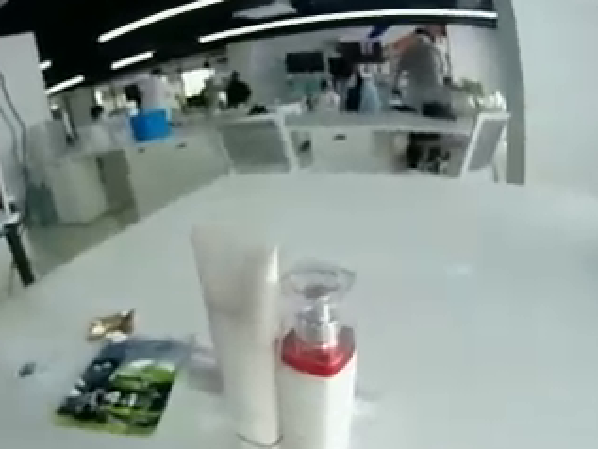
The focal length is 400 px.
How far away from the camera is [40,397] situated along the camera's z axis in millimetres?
342

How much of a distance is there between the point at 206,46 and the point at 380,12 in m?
2.566

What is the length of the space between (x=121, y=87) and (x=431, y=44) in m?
4.109

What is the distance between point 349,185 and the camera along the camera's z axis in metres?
1.078

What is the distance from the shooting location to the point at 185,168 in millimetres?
2888

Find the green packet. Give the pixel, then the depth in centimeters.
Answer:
(117, 385), 36.3 centimeters

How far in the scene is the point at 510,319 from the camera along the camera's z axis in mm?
443

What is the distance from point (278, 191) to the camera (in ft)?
3.512

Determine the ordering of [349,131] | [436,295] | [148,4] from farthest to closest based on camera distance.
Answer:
[148,4] > [349,131] > [436,295]

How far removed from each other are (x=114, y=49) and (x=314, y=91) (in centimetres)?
294.1

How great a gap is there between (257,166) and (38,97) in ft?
11.410

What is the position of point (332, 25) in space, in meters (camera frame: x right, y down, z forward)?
(0.633, -2.840, 5.233)

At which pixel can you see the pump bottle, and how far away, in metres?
[317, 376], 0.208 metres

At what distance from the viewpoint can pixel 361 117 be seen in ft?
10.012

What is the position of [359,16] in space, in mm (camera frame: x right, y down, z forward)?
(1017, -2967, 5138)

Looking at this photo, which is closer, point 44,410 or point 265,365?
point 265,365

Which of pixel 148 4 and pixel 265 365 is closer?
pixel 265 365

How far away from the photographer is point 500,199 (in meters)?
0.917

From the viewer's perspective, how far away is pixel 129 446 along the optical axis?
0.287 metres
